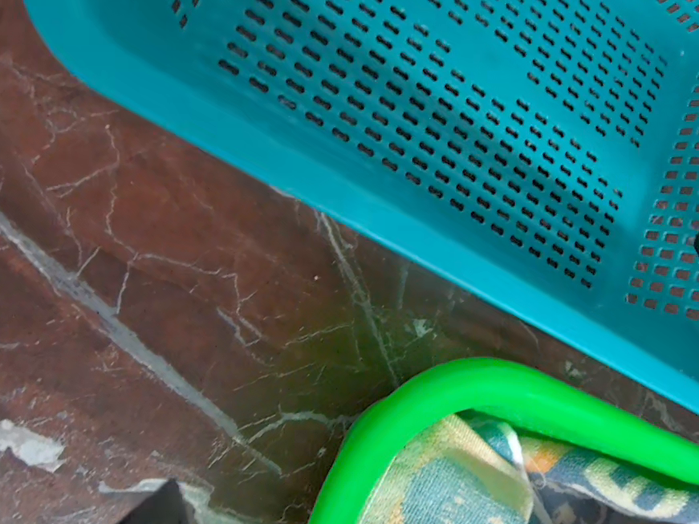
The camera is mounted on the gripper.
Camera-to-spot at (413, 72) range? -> 29.4 cm from the camera.
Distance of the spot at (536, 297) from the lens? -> 20.5 cm or so.
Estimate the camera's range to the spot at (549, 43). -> Looks like 32.1 cm.
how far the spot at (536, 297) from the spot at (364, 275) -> approx 11.1 cm
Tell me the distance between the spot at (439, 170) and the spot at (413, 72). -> The distance is about 5.3 cm.
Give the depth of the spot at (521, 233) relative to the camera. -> It's about 32.0 cm away.
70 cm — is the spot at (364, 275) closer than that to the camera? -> yes
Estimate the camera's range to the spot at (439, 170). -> It's 30.2 cm away.
